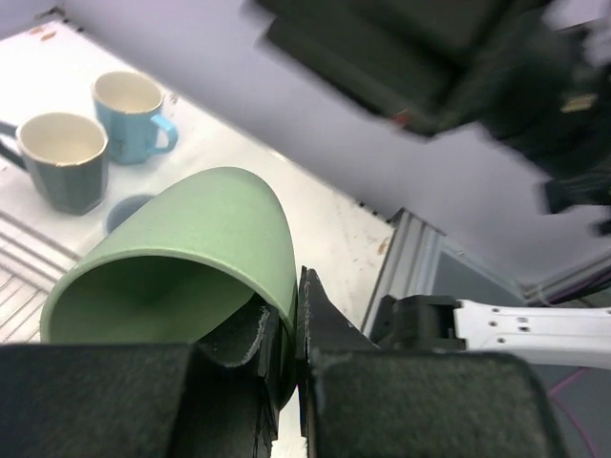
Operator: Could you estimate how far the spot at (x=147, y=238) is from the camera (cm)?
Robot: 10 centimeters.
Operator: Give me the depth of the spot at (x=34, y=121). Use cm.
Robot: 40 centimeters.
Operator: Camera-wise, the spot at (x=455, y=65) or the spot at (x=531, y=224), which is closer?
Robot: The spot at (x=455, y=65).
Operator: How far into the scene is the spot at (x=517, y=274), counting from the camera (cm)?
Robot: 72 centimeters.
